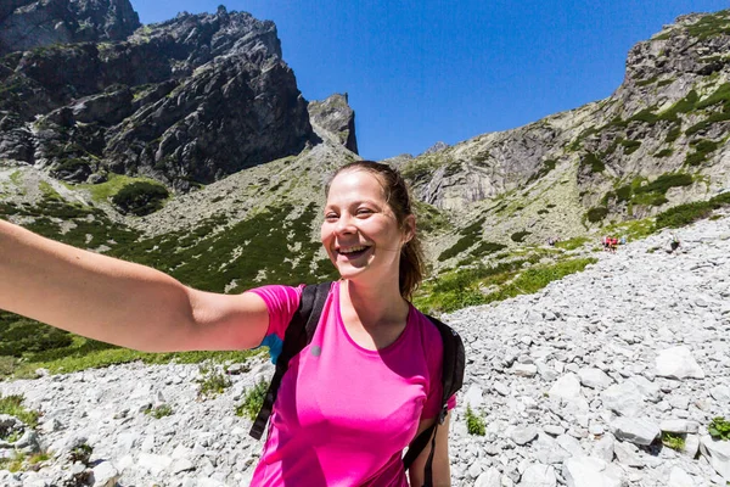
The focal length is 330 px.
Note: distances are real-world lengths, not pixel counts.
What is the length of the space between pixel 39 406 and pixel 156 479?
6869 mm

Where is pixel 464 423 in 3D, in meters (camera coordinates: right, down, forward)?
(1.51, 2.73, 5.07)

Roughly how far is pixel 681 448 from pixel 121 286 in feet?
20.0

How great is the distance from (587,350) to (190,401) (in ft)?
27.3

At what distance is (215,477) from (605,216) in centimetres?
4913

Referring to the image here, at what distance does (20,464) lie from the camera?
16.0 feet

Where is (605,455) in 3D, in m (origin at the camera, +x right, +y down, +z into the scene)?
(3.00, 2.65, 4.17)

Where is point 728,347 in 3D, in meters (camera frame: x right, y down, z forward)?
(6.21, 1.78, 5.70)

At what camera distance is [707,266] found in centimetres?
955

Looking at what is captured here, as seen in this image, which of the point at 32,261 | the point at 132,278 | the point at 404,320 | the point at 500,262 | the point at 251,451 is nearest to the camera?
the point at 32,261

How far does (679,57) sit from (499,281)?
69244mm

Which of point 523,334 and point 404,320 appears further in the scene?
point 523,334

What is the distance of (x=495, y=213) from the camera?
198ft

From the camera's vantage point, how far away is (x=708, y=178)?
32.5 meters

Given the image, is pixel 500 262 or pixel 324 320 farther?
pixel 500 262

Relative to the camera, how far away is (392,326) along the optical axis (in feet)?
7.49

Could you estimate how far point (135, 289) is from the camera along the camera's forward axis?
1.29 m

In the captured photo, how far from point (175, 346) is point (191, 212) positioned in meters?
88.3

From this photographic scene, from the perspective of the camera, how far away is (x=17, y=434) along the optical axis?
570 cm

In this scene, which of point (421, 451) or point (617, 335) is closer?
point (421, 451)

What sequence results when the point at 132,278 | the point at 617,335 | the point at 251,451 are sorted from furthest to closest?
1. the point at 617,335
2. the point at 251,451
3. the point at 132,278

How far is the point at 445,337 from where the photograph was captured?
2.42m

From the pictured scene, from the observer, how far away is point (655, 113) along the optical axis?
50.4m
